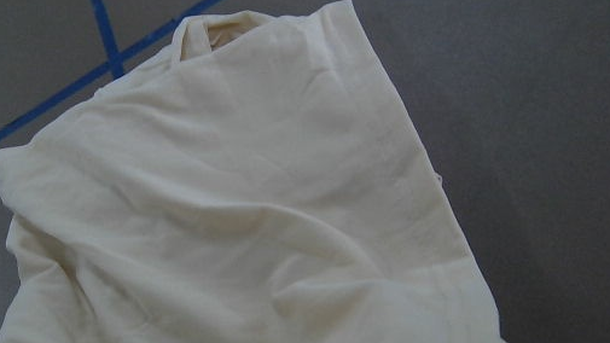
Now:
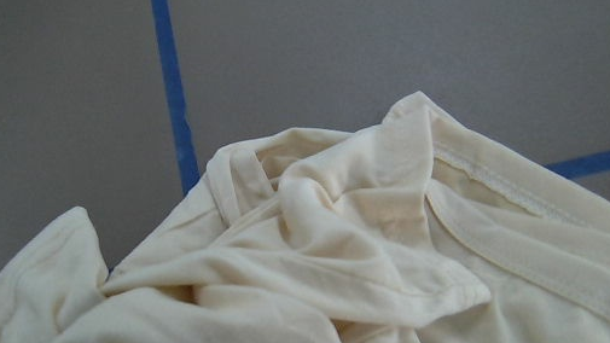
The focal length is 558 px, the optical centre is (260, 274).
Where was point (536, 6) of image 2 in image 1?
out of view
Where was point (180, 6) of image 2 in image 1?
out of view
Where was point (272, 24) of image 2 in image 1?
out of view
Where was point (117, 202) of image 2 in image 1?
[64, 59]
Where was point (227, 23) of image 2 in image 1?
out of view
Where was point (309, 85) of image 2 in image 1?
out of view
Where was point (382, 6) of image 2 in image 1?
out of view
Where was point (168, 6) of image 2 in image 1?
out of view
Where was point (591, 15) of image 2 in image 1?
out of view
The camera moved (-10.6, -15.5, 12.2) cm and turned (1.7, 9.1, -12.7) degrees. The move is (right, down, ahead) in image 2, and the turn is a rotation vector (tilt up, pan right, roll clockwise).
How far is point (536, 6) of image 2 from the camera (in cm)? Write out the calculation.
In image 1: out of view, so can't triangulate
Depth ≈ 29.8 cm
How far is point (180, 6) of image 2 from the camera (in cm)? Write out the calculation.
In image 1: out of view, so can't triangulate
Depth ≈ 34.0 cm
